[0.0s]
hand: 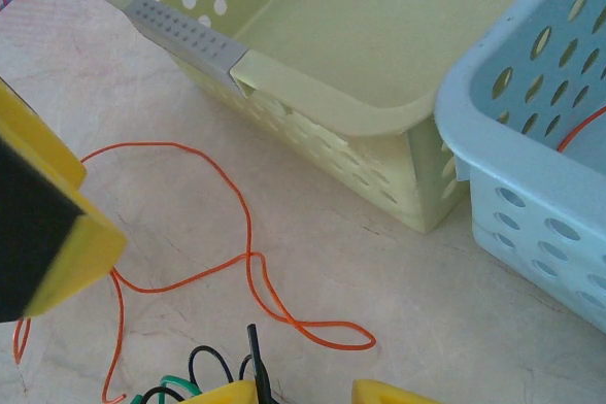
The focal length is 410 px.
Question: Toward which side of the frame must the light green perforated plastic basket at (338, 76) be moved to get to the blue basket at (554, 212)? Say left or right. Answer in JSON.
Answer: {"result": "right"}

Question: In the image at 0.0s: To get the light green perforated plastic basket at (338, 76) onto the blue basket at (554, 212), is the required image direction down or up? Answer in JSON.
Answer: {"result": "down"}

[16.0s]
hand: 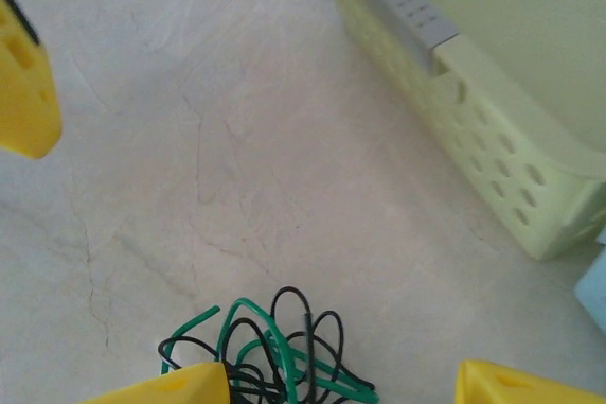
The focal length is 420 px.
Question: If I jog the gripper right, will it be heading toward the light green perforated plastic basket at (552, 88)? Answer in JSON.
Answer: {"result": true}

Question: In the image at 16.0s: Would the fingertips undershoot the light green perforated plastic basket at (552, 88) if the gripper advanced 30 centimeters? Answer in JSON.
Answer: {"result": false}

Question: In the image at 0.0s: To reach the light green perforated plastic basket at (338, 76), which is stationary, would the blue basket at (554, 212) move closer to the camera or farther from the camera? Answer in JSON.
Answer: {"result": "farther"}

